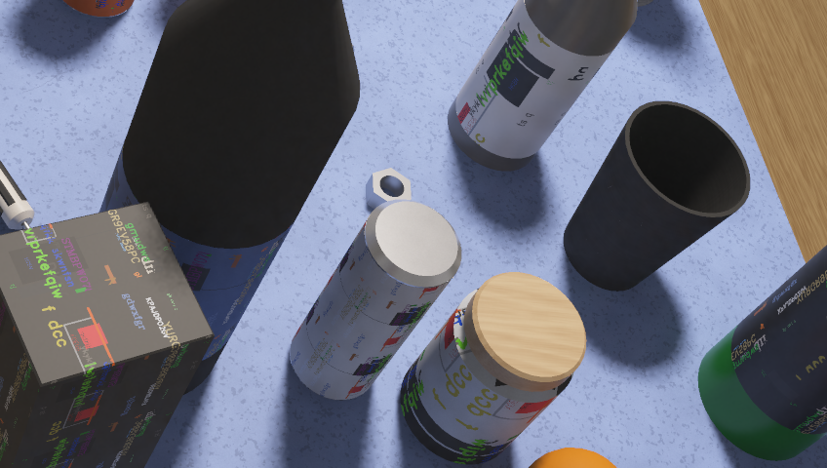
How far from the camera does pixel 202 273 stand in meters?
0.64

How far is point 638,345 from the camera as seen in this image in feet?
2.93

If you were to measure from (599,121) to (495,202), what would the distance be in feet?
0.43

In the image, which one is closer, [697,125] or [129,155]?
[129,155]

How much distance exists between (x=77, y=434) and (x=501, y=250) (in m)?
0.39

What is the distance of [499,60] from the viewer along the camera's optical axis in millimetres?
873

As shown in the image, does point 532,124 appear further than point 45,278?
Yes

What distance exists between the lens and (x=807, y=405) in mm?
825

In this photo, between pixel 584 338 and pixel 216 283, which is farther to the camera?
pixel 584 338

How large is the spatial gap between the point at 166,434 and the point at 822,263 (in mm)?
385

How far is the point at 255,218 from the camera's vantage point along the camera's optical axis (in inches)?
23.88

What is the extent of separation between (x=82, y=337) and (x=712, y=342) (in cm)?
51.0

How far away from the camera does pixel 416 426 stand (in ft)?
2.55

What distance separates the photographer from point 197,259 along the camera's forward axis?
62.8 cm

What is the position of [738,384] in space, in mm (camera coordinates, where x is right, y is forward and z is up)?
(203, 854, -94)

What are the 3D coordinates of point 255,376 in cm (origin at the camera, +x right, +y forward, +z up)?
(-8.9, 77.2, -8.0)

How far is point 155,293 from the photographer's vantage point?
21.73 inches
